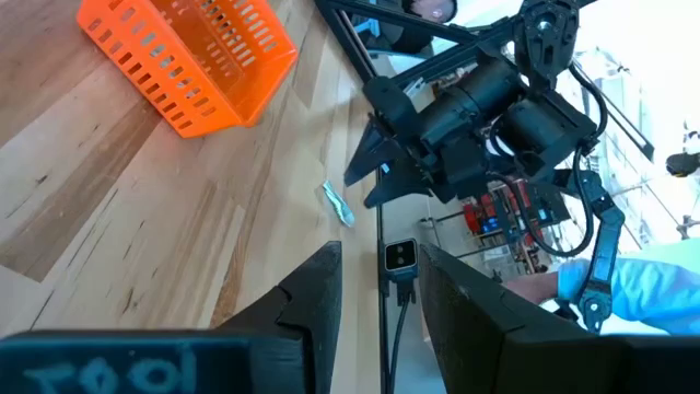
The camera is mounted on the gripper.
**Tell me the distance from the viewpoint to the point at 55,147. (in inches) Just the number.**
6.8

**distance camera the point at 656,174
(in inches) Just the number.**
130.1

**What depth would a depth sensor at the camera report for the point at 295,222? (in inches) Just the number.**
13.2

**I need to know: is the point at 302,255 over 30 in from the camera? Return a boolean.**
false

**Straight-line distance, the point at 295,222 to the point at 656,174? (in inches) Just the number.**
164.5

